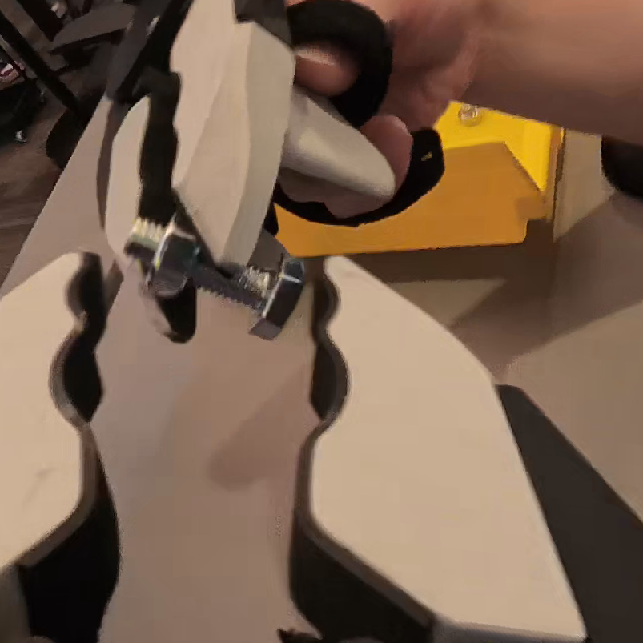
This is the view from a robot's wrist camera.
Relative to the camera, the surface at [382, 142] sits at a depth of 20.9 centimetres.
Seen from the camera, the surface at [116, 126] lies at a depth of 20.2 centimetres.
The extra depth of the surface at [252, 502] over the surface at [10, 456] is 32.9 centimetres.
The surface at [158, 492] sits 43.3 centimetres from the camera.
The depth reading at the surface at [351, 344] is 10.2 centimetres.
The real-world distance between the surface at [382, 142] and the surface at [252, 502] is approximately 26.7 centimetres.
